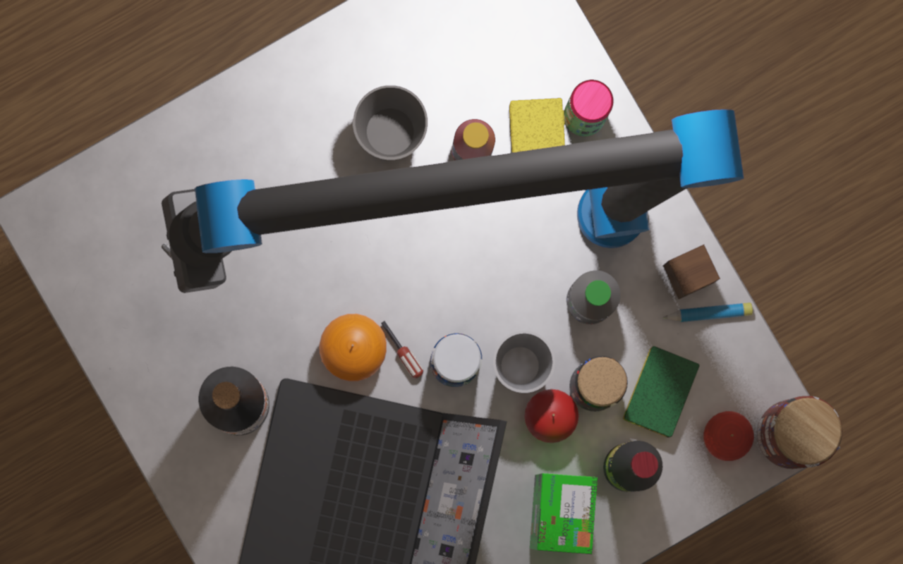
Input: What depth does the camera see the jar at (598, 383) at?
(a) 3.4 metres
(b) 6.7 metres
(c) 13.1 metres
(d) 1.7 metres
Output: (a) 3.4 metres
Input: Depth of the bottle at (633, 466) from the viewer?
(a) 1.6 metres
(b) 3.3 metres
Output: (b) 3.3 metres
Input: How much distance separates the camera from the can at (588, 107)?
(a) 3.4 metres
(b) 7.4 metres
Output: (a) 3.4 metres
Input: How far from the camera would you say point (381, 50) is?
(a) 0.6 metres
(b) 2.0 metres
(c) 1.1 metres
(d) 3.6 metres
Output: (d) 3.6 metres
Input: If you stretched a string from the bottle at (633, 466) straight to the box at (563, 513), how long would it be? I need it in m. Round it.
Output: 0.1 metres
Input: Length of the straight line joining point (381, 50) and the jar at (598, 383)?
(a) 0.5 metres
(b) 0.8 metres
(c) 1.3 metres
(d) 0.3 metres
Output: (a) 0.5 metres
